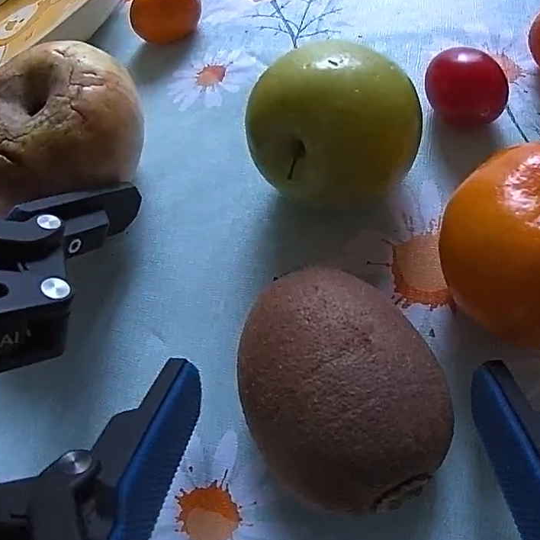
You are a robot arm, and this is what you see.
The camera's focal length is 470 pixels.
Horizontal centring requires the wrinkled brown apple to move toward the right.
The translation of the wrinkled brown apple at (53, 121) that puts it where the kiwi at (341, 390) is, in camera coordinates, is 8.8 centimeters right, 7.0 centimeters down and 2.6 centimeters back.
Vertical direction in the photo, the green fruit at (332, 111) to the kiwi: down.
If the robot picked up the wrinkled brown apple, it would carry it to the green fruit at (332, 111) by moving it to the right in the frame.
